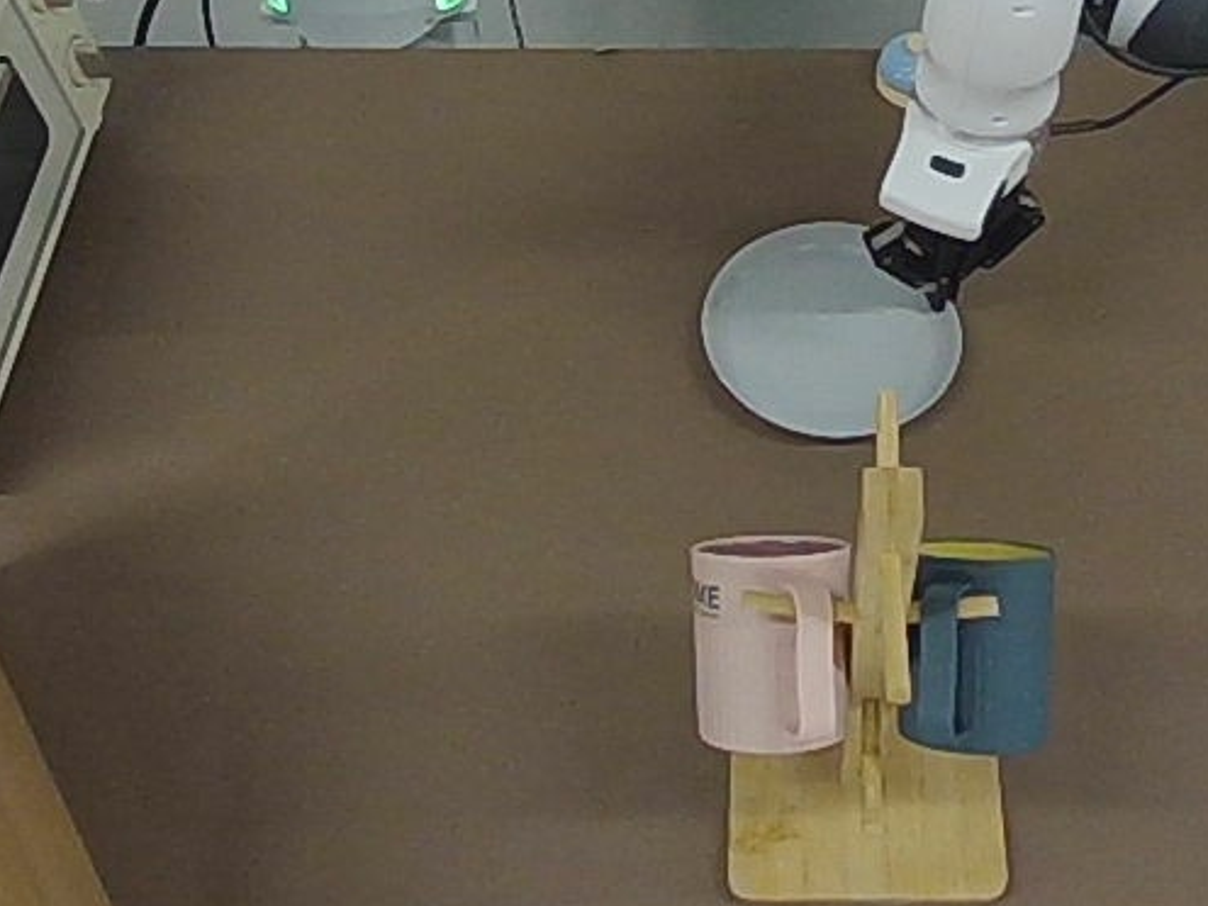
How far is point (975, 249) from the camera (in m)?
1.028
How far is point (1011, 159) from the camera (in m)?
0.893
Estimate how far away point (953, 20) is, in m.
0.827
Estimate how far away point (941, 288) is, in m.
1.069
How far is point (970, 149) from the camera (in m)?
0.893
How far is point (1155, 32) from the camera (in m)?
0.866
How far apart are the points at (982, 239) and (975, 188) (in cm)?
13.1
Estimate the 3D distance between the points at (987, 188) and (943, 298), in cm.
20.8
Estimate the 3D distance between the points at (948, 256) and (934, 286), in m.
0.049
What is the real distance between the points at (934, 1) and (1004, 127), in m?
0.090
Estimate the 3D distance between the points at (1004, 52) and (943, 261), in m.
0.228
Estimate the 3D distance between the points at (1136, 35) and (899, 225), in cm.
21.0
